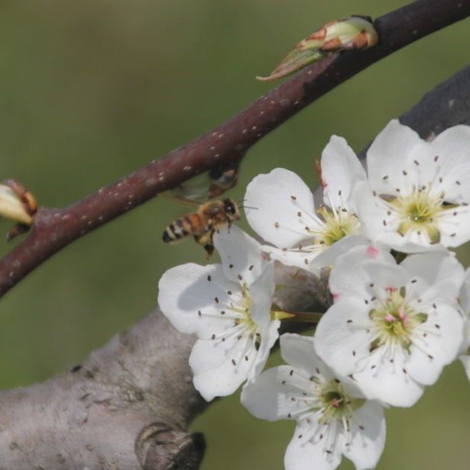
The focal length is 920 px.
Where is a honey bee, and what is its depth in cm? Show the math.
Position in the image: (204, 223)
Opposite edges: (163, 242), (239, 206)
Span in pixels = sqrt((239 - 163)**2 + (242 - 206)**2) = 84 px
True span ~ 1.5 cm
Depth = focal length * true span / span in pixels = 920 * 1.5 / 84 = 16.4 cm
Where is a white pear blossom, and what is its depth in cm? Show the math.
Position in the image: (224, 312)
Opposite edges: (222, 395), (225, 229)
Span in pixels = sqrt((225 - 222)**2 + (395 - 229)**2) = 166 px
True span ~ 2.8 cm
Depth = focal length * true span / span in pixels = 920 * 2.8 / 166 = 15.5 cm
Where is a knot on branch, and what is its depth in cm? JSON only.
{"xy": [169, 459], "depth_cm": 15.2}
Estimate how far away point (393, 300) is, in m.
0.15
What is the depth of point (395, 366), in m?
0.14
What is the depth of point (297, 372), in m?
0.15
